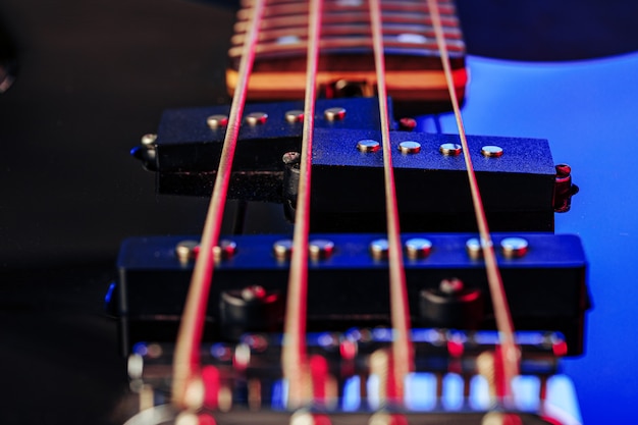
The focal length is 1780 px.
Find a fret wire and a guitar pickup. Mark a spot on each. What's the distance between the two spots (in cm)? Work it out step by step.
Fret wire: pixel (349, 45), depth: about 49.3 cm
Guitar pickup: pixel (353, 282), depth: about 34.1 cm
Difference across the image: about 6.0 cm
Depth difference = 49.3 - 34.1 = 15.2 cm
Straight-line distance = sqrt(difference across the image^2 + depth difference^2) = sqrt(6.0^2 + 15.2^2) = 16.3 cm
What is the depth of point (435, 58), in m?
0.49
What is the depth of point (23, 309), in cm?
36.2
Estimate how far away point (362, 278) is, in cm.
34.1
